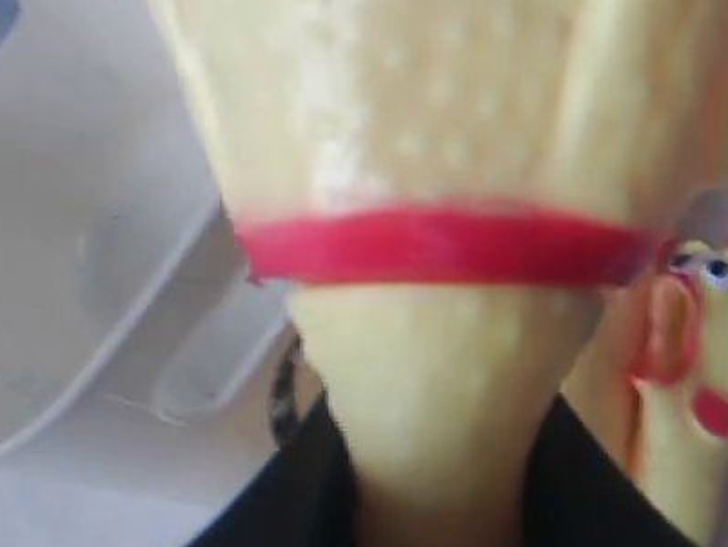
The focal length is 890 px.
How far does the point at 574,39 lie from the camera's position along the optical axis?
0.252 feet

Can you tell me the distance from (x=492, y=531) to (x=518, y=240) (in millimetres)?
32

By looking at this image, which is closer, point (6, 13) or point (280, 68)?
point (280, 68)

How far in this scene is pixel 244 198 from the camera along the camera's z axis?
87 mm

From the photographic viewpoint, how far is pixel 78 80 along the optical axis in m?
0.446

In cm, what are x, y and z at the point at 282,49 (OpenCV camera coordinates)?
(-0.7, -2.0, 7.9)

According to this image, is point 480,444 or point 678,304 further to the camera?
point 678,304

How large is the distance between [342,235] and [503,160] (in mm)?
16

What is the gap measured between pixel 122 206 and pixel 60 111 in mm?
58

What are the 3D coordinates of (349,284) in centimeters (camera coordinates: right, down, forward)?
(-0.1, 0.1, 8.5)

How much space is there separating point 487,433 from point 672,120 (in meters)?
0.035

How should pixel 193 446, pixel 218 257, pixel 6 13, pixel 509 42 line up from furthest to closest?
pixel 6 13 → pixel 193 446 → pixel 218 257 → pixel 509 42

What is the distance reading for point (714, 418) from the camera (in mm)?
261

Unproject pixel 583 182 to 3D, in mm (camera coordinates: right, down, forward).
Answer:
(20, -8, 80)

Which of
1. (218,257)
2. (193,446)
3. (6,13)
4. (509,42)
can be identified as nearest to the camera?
(509,42)

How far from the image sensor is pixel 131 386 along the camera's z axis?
0.249m

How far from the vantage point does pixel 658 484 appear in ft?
0.860

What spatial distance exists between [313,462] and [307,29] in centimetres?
4.4

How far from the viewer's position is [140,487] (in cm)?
30.1

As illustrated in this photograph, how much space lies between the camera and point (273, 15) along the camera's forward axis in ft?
0.258

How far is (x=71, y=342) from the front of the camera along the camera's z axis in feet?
1.375

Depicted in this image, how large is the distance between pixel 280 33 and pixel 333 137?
10 mm

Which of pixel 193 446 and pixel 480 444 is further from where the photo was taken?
pixel 193 446
